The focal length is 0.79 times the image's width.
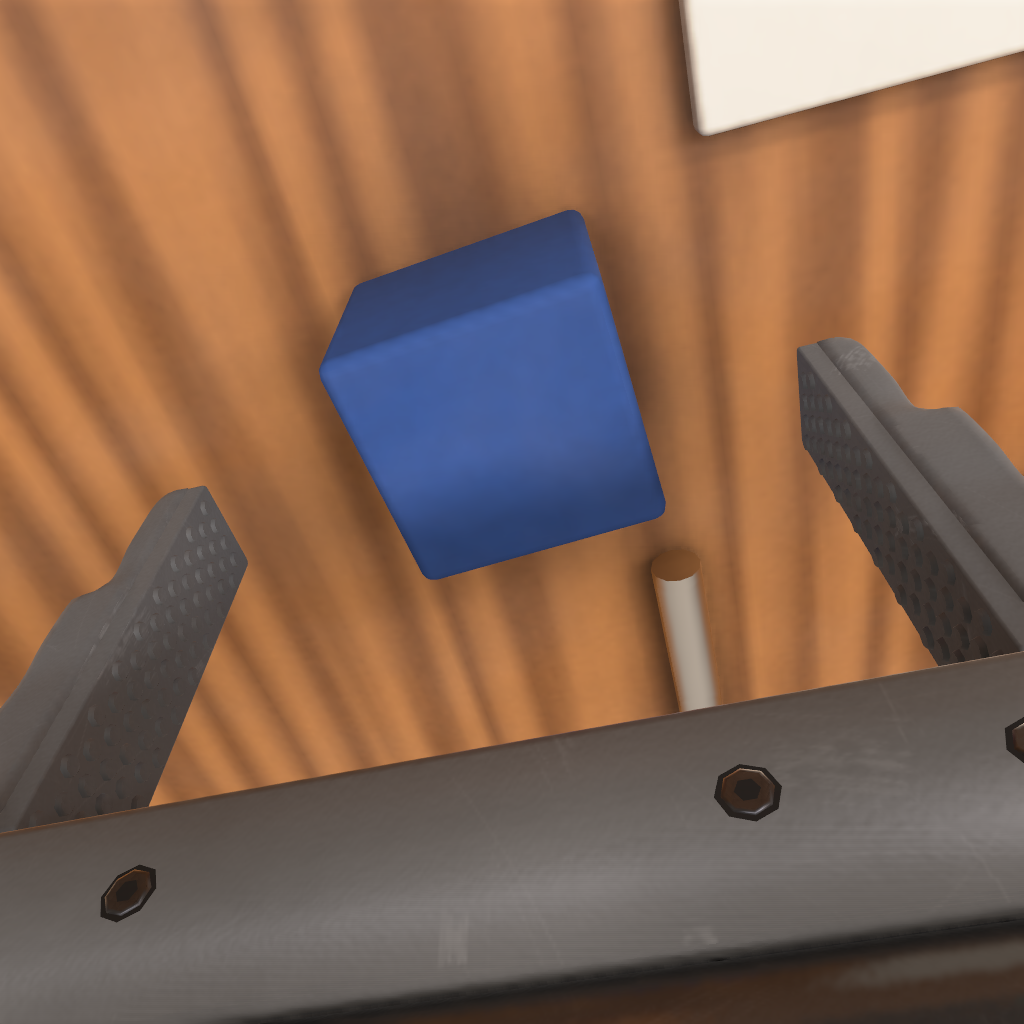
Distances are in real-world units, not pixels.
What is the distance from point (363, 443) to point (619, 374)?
0.05 m

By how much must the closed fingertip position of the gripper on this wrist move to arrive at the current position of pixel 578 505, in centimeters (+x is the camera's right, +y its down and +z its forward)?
(1.6, 0.8, 1.6)

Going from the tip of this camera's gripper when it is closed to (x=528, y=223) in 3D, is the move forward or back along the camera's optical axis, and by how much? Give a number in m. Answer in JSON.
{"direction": "forward", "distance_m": 0.030}

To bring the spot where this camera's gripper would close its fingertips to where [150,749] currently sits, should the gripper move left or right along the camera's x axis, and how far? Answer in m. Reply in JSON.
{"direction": "left", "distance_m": 0.052}

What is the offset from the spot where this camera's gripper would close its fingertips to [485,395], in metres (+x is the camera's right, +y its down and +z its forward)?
(-0.003, -0.013, 0.001)

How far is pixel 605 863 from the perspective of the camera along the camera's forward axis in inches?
2.31

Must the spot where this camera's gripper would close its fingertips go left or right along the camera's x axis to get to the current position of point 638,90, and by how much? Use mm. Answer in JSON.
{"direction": "right", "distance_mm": 28}

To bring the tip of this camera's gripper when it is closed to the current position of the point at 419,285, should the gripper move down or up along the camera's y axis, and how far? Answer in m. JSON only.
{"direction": "up", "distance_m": 0.038}

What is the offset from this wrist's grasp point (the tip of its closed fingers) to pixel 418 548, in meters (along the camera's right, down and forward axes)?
(-0.018, 0.017, 0.022)

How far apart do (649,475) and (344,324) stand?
0.07 metres

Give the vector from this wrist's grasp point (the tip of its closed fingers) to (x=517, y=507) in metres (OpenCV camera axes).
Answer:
(0.003, 0.008, 0.016)

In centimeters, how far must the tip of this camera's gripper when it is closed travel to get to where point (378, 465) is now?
2.6

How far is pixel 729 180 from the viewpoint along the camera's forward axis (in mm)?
180

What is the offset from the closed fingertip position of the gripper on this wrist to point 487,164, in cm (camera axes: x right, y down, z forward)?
(-0.3, -6.6, 2.3)

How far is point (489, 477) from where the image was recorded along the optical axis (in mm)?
166

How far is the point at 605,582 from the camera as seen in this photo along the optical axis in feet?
0.80

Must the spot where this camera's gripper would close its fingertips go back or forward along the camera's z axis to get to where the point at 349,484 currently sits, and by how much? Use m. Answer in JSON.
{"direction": "forward", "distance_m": 0.069}

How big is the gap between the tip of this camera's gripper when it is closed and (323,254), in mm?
73

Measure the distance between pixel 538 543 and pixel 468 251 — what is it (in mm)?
66

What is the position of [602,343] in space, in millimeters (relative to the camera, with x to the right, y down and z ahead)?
(17, -31, 150)
